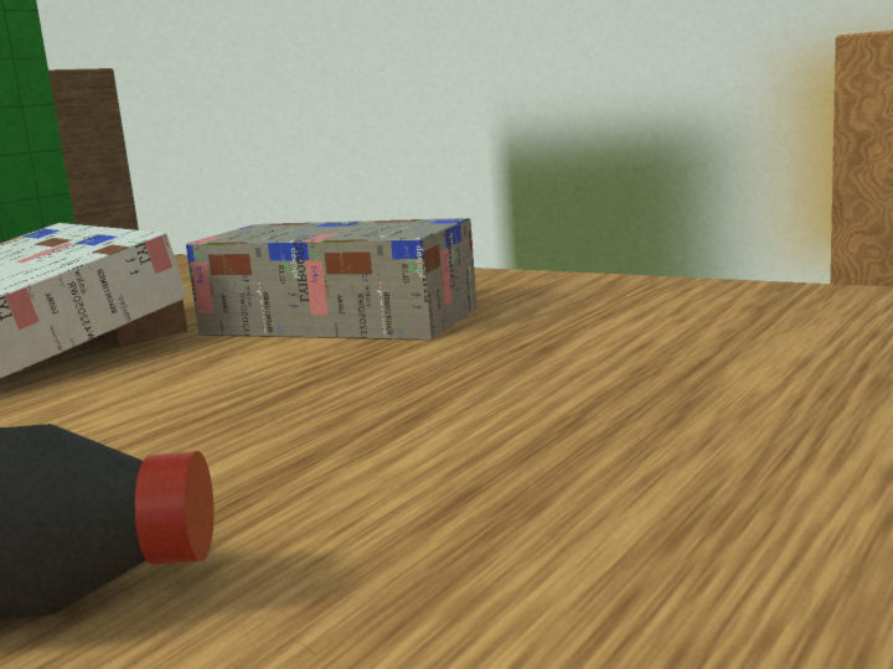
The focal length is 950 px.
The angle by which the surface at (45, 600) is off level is 57°.
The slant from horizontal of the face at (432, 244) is 90°.
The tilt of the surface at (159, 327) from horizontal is 90°.
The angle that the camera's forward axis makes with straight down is 76°.
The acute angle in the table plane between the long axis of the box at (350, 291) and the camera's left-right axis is 21°.
